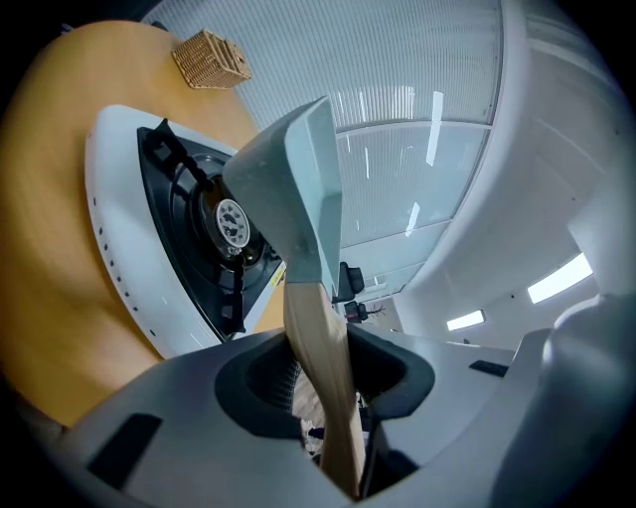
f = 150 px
Q1. Camera-to-pixel column 323, row 338 range? (Unit: m) No need to be exact.
A1. 0.07

Q2. Is pixel column 330, row 148 further away from the camera than pixel column 413, row 325?
A2. no

Q3. which is deeper pixel column 345, row 119 or pixel column 291, row 318
A3. pixel column 345, row 119

Q4. I'd like the distance from the camera to pixel column 392, row 317. (Unit: m) No need to be exact.
A4. 3.62

Q5. How far away does pixel column 324, row 139 sit from the point where this was shot? (Unit: m) No need to be exact.
A5. 0.16

